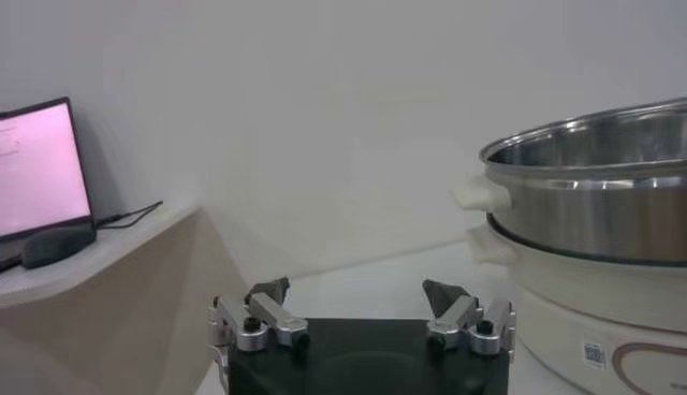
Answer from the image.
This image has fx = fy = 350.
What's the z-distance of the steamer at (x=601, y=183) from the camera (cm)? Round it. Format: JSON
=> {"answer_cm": 25}
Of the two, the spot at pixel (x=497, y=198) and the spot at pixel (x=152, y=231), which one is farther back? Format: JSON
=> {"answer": "spot at pixel (x=152, y=231)"}
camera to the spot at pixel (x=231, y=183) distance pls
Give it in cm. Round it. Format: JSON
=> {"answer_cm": 68}
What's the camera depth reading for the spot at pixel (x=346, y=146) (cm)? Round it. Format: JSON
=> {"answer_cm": 65}
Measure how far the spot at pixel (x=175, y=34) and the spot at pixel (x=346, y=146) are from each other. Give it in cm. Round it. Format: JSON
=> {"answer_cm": 36}
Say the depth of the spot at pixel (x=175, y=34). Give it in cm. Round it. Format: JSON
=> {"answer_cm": 62}
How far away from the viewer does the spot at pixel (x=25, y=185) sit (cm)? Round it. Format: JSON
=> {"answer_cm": 65}
